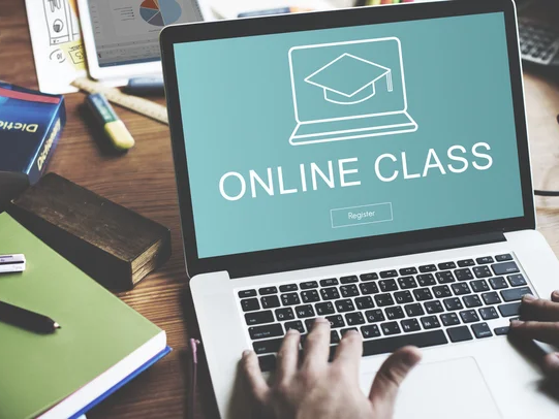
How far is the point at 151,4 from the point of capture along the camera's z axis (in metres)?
1.21

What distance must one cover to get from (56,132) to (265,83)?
383 millimetres

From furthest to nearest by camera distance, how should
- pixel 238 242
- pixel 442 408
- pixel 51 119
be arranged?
pixel 51 119 → pixel 238 242 → pixel 442 408

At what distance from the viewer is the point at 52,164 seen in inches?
39.7

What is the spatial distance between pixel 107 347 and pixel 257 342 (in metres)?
0.16

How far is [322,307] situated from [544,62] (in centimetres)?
72

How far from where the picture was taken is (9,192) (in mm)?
916

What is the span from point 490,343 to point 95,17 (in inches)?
35.3

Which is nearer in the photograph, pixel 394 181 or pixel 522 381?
pixel 522 381

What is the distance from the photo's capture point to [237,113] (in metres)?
0.83

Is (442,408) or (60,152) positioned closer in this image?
(442,408)

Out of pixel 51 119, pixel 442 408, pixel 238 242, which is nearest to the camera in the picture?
pixel 442 408

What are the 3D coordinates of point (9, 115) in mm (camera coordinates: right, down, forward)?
(-403, -141, 989)

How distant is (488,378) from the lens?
0.72 meters

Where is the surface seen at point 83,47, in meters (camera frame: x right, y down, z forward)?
(-0.36, -0.29, 1.21)

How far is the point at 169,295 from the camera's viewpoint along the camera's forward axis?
834mm

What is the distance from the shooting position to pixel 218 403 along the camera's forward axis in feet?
2.24

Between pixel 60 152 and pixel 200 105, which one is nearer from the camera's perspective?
pixel 200 105

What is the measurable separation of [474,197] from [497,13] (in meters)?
0.25

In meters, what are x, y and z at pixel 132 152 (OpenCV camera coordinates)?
(-0.23, -0.09, 1.04)

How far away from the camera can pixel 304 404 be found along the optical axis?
65 cm

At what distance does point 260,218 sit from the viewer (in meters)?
0.83

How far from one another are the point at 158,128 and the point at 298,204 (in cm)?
35
